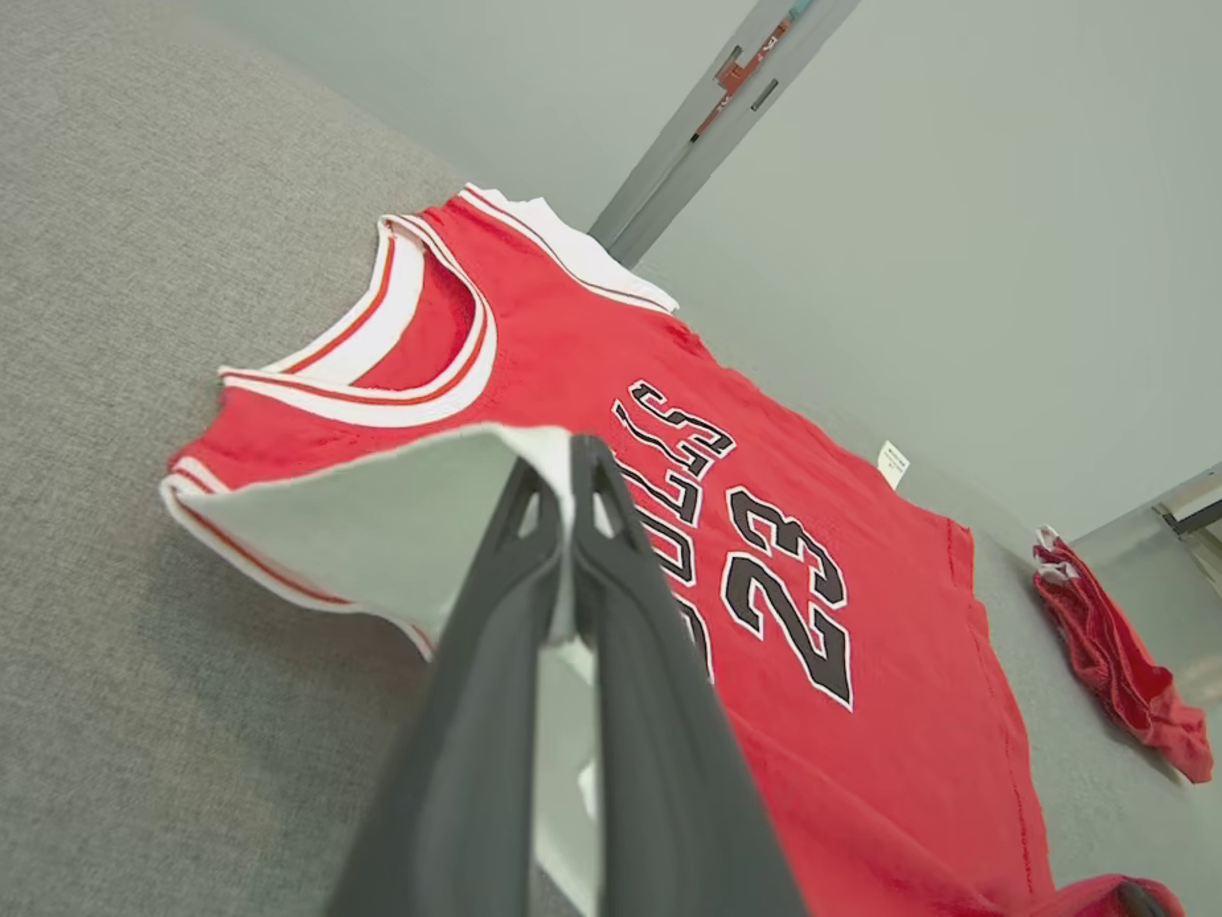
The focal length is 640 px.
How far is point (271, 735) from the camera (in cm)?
16.7
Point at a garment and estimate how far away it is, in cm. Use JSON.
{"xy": [1130, 683], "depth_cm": 43.9}
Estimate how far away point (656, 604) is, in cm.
7.2
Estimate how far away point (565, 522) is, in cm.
8.4
